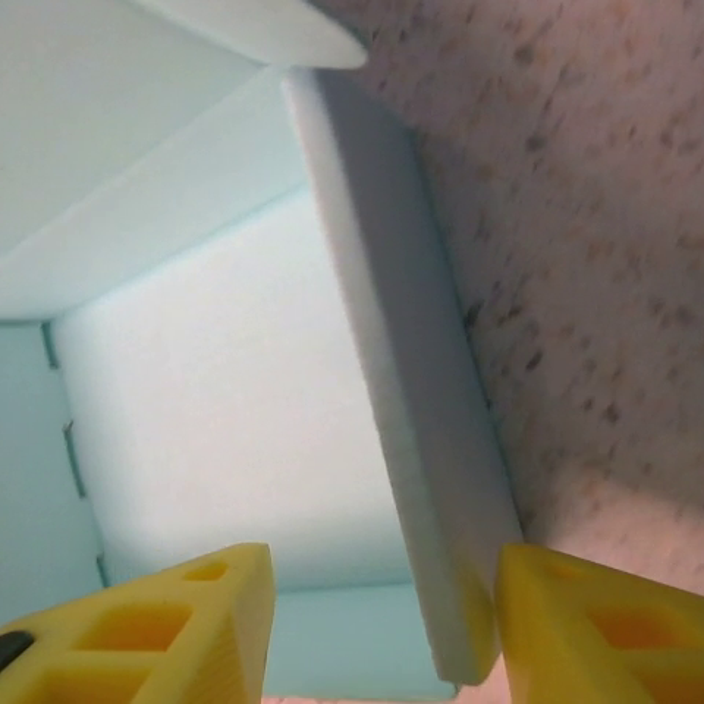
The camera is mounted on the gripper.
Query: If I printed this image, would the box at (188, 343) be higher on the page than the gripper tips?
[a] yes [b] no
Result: [a] yes
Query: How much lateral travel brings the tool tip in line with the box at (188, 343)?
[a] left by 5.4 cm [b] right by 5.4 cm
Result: [a] left by 5.4 cm
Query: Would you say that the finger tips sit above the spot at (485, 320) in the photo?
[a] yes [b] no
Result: [b] no
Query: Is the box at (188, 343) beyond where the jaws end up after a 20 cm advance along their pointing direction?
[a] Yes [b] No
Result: [b] No
